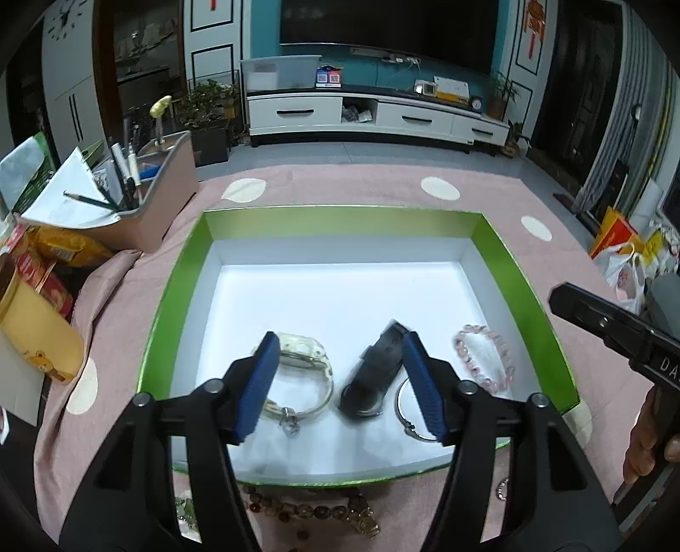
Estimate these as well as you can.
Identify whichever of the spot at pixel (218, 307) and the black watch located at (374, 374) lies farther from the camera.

the spot at pixel (218, 307)

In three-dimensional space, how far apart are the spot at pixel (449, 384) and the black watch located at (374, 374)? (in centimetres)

8.2 cm

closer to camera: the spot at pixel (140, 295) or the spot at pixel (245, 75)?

the spot at pixel (140, 295)

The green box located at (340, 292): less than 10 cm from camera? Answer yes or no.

no

